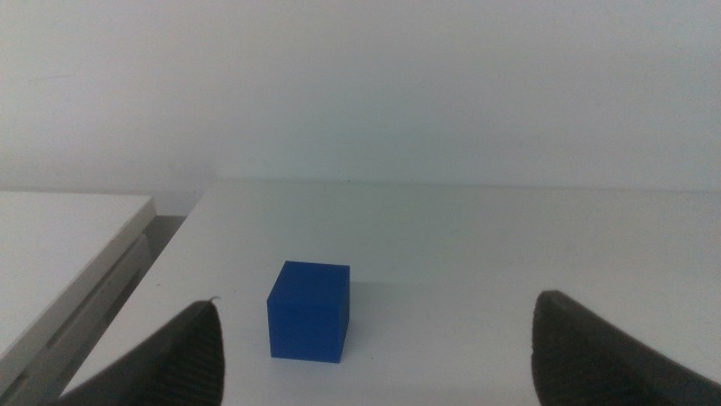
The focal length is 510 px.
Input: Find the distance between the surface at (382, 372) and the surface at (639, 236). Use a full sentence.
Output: Between the surface at (382, 372) and the surface at (639, 236), the distance is 33.4 cm.
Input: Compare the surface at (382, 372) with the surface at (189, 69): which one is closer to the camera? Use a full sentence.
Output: In this photo, of the surface at (382, 372) and the surface at (189, 69), the one closer to the camera is the surface at (382, 372).
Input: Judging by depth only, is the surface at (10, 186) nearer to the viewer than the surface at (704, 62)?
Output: no
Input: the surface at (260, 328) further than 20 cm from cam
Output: yes
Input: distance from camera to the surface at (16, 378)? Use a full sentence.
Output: From the viewpoint of this photo, the surface at (16, 378) is 38.7 cm away.
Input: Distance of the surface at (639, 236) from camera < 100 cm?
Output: yes
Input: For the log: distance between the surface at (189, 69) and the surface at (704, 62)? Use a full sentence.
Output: The distance separating the surface at (189, 69) and the surface at (704, 62) is roughly 57.8 cm.
